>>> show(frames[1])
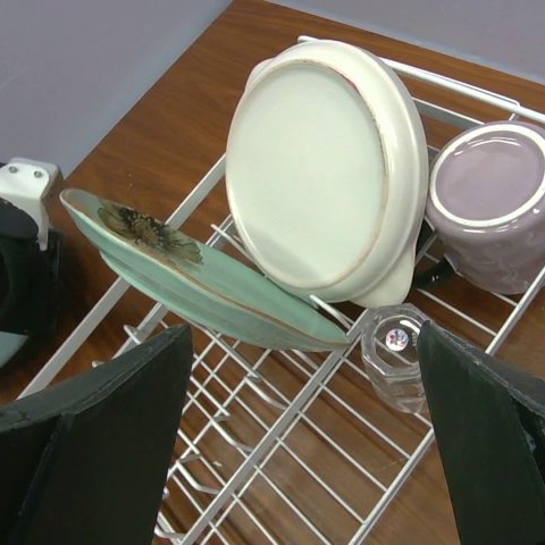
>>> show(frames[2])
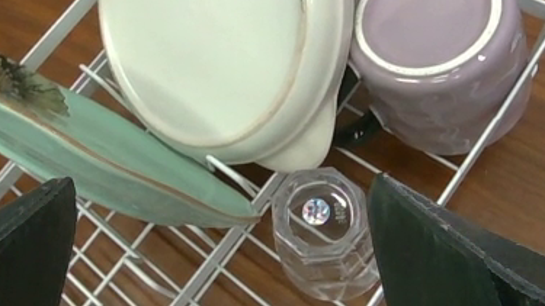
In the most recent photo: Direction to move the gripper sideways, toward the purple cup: right.
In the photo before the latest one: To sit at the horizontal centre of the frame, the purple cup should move left.
